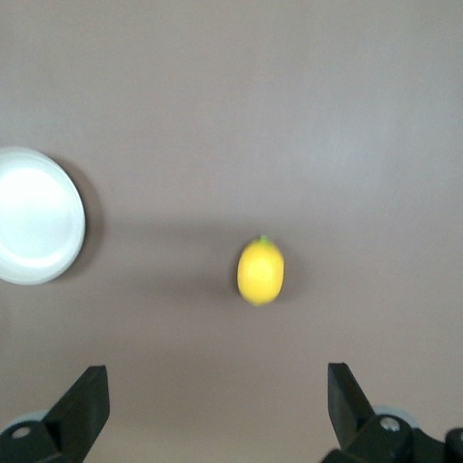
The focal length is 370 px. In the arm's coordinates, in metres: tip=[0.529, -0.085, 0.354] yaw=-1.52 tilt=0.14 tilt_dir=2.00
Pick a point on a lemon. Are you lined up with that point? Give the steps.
Lemon: pixel (261, 260)
Going straight down, the gripper lands at: (267, 232)
Offset right in the image ≈ -0.003 m
Offset up in the image ≈ -0.026 m
Image right, in the arm's axes = (cos(yaw), sin(yaw)) = (cos(-1.52), sin(-1.52)) = (0.051, -0.999)
Image up, in the arm's axes = (-sin(yaw), cos(yaw)) = (0.999, 0.051)
Move = offset right × image right + offset up × image up = -0.003 × (0.051, -0.999) + (-0.026) × (0.999, 0.051) = (-0.026, 0.002) m
Goal = tip + move = (0.529, -0.085) + (-0.026, 0.002) = (0.503, -0.083) m
Length of the move = √((-0.026)² + 0.002²) = 0.026 m
Lined up (within 0.02 m)? 0.026 ≥ 0.02, so no
